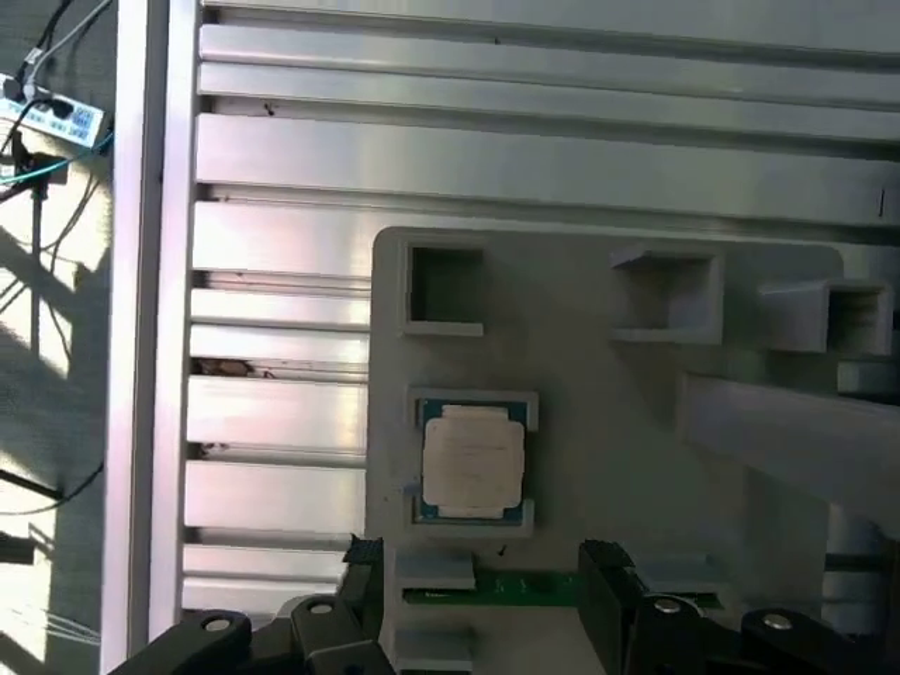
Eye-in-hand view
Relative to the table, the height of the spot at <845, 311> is 0.03 meters.
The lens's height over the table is 0.26 meters.
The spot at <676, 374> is 0.00 meters above the table.
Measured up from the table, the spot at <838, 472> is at 0.11 meters.
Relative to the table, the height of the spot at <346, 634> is 0.16 meters.
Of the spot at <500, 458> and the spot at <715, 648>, the spot at <500, 458> is lower.
